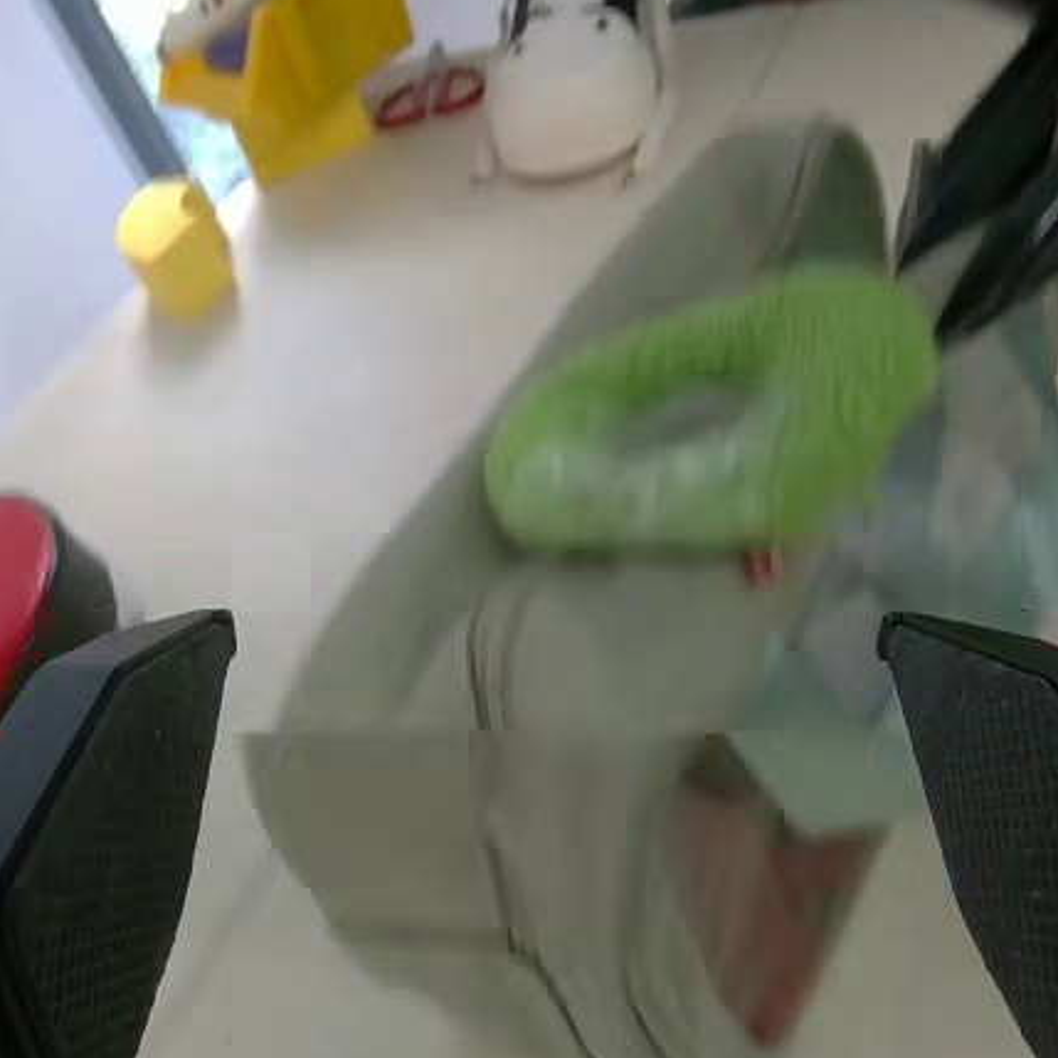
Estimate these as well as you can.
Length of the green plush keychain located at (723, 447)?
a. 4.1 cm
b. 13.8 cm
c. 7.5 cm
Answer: c
